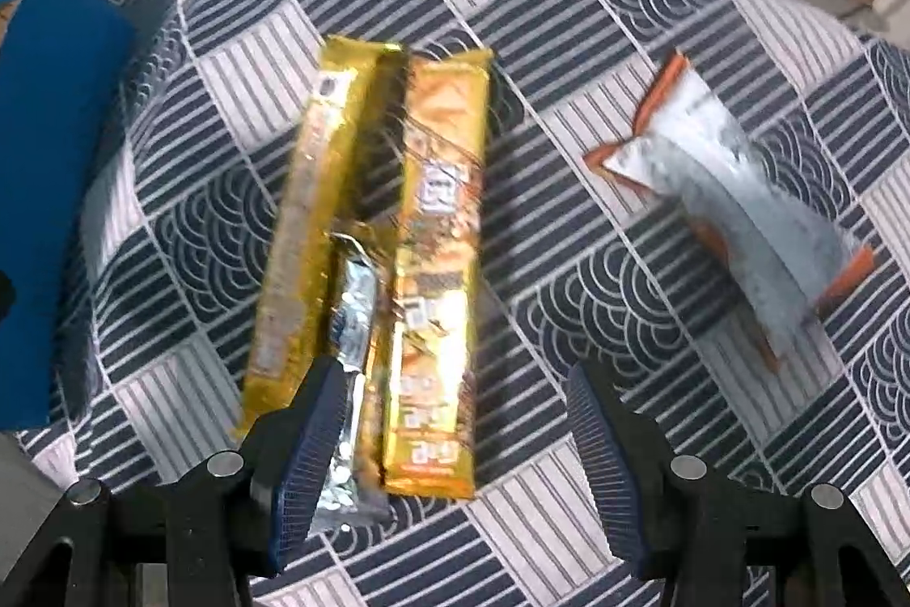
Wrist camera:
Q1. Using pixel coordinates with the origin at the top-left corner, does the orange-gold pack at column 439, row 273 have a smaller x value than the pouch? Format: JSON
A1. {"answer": "yes"}

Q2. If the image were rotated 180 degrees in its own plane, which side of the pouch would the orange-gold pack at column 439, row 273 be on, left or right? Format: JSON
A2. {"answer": "right"}

